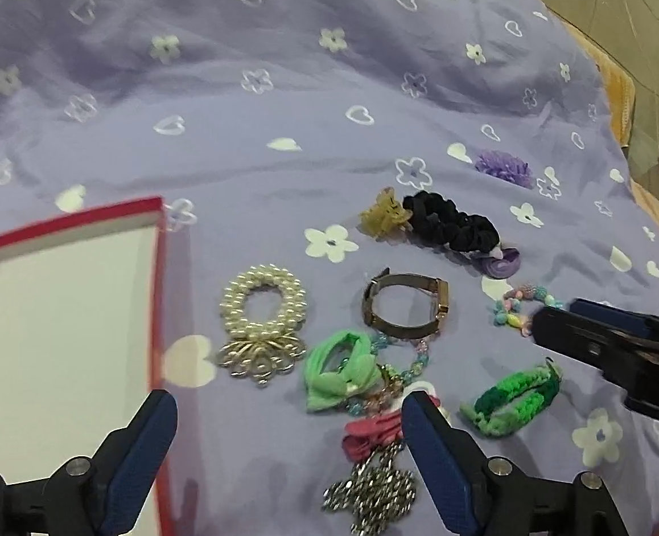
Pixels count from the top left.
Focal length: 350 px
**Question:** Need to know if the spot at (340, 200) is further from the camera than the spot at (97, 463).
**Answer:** yes

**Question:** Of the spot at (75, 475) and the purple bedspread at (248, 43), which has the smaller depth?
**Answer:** the spot at (75, 475)

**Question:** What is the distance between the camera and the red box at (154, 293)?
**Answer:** roughly 19.5 cm

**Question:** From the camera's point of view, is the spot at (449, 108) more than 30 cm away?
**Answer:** yes

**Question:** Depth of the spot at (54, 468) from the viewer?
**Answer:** roughly 12.5 cm

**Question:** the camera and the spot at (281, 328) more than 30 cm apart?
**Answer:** no

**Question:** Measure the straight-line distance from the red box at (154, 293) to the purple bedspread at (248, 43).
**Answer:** roughly 41.4 cm

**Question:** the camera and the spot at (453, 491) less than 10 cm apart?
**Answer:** yes

